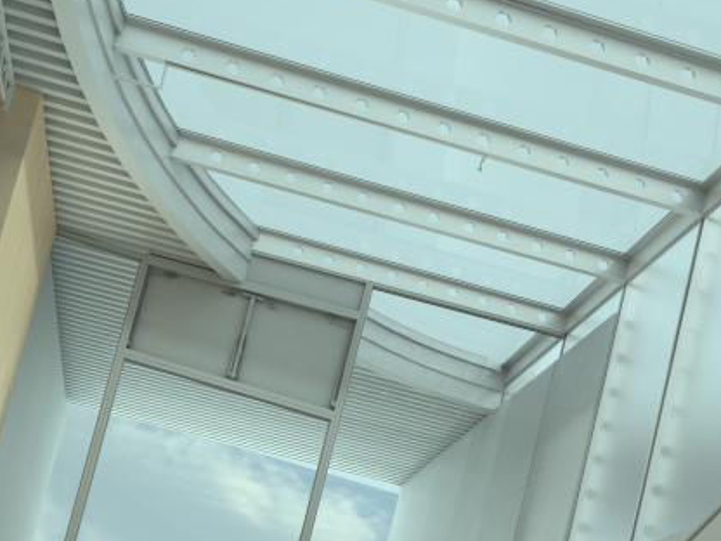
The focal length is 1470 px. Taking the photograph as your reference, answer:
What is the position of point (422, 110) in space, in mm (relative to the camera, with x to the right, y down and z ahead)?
(453, -1078, 11127)

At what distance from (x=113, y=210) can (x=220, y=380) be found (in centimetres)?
173

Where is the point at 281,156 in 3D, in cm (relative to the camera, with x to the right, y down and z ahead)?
(-61, -84, 1257)

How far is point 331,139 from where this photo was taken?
1203 cm

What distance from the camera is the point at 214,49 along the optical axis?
11.0 metres

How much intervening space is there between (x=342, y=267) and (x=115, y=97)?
3.69m

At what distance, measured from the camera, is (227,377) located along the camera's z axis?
13819mm

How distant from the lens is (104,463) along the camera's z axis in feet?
43.7

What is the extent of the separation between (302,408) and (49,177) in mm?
2949

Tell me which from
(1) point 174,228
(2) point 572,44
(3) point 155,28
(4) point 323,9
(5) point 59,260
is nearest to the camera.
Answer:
(2) point 572,44

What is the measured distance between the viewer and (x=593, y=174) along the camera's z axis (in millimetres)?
11226

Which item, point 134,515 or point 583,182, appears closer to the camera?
point 583,182

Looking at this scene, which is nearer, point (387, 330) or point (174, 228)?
point (174, 228)

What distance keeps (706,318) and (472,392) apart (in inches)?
159

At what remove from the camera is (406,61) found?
34.7ft

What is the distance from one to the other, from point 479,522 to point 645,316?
2906 millimetres

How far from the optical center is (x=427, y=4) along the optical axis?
943cm

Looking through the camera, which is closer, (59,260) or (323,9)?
(323,9)

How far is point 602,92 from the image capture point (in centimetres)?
1036

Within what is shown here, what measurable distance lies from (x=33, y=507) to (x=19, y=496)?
0.14 m

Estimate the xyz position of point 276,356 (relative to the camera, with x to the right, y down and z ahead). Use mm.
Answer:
(-773, 796, 13964)

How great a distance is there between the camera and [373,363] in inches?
554

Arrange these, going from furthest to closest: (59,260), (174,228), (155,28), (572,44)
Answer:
(59,260), (174,228), (155,28), (572,44)
